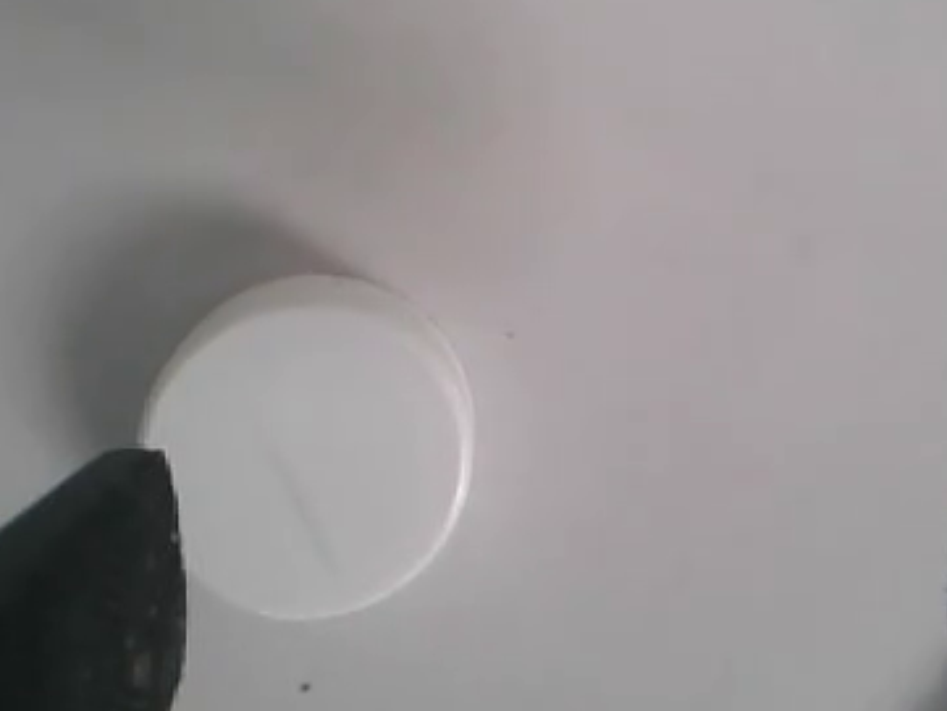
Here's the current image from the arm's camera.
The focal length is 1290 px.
Operator: Tell me if the tool tip is pointed at the white bottle cap with no more than 0.05 m of miss.
[A] Yes
[B] No
Robot: A
Operator: How far does the hand have to reach forward to get level with the white bottle cap?
[A] 0.035 m
[B] 0.012 m
[C] 0.020 m
Robot: A
